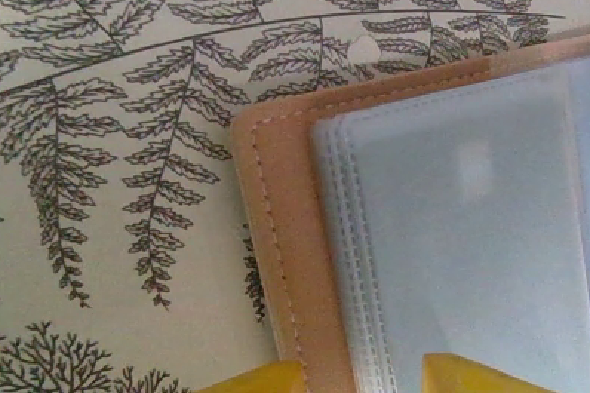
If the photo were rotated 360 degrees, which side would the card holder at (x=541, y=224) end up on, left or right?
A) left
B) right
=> B) right
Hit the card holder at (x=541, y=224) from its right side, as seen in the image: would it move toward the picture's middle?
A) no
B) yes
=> B) yes
